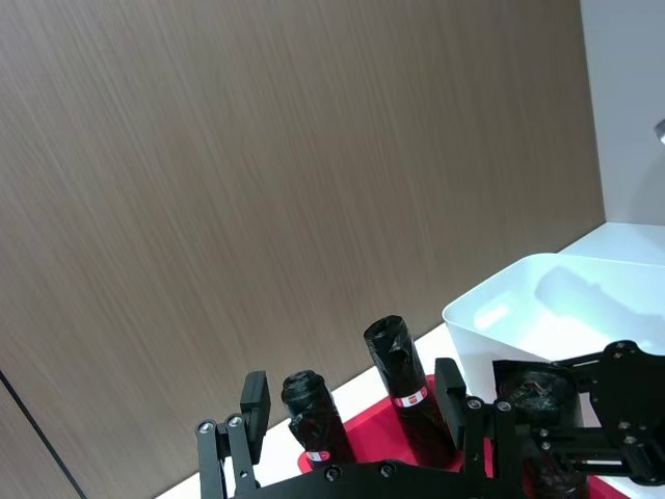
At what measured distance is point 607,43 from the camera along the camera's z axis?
73.6 cm

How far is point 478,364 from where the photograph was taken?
0.45 meters

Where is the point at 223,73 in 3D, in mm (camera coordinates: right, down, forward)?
(-134, -207, 492)

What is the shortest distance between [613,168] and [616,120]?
0.09 m

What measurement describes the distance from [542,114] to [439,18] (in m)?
0.28

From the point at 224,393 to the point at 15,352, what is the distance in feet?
0.78

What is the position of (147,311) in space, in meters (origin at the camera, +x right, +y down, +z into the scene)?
(-0.224, 0.080, 0.487)

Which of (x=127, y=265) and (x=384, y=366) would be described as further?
(x=127, y=265)

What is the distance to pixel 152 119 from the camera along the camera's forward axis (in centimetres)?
46.5

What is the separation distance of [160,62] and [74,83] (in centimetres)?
9.2

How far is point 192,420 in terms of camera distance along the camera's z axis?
20.68 inches

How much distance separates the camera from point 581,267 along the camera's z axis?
513 millimetres

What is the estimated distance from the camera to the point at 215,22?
481 mm

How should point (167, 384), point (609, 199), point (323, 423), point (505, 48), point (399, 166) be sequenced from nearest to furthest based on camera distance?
1. point (323, 423)
2. point (167, 384)
3. point (399, 166)
4. point (505, 48)
5. point (609, 199)

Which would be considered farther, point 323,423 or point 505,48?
point 505,48

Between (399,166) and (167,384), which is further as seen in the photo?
(399,166)

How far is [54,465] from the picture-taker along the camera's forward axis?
462 millimetres

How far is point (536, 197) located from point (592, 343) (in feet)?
1.06

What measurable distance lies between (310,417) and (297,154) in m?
0.33

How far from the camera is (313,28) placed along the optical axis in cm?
53.3

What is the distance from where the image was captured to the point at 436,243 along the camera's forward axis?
66.7 centimetres

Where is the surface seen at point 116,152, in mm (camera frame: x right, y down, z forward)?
(-243, -103, 454)

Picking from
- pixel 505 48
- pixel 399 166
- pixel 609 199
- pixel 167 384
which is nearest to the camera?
pixel 167 384
